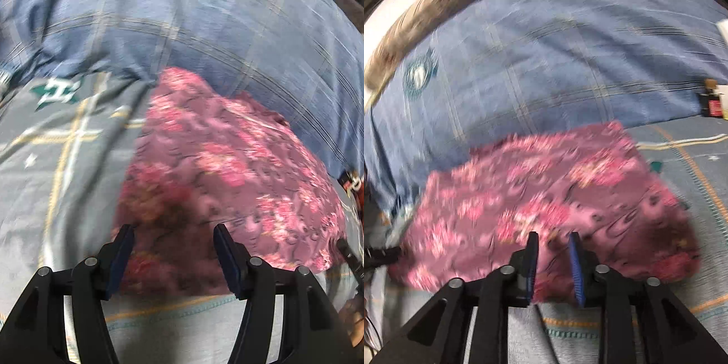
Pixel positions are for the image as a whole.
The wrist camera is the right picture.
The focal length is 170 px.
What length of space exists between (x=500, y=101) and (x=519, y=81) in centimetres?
5.6

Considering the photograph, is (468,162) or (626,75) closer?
(626,75)

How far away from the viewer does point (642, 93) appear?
0.844 feet

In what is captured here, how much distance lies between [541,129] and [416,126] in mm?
333

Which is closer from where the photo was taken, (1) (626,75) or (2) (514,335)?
(2) (514,335)

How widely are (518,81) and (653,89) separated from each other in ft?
0.86

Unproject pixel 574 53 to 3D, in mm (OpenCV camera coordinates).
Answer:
(50, -237, 248)

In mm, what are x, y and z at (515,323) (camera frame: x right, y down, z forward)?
(-24, 109, 97)

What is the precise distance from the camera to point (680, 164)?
0.535ft

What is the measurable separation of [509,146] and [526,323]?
0.28 metres

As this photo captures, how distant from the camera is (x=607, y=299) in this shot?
0.05 metres

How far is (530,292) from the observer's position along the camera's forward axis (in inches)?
2.55

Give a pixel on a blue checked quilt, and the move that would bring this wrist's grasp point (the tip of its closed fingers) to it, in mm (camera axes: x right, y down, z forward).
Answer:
(533, 70), offset (-28, -252, 146)

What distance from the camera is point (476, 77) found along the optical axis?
28.9 centimetres

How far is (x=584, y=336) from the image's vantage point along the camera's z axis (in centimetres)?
7.7

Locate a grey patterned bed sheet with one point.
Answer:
(715, 224)

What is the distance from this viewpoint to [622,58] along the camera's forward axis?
0.23 m

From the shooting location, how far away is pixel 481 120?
32.4cm
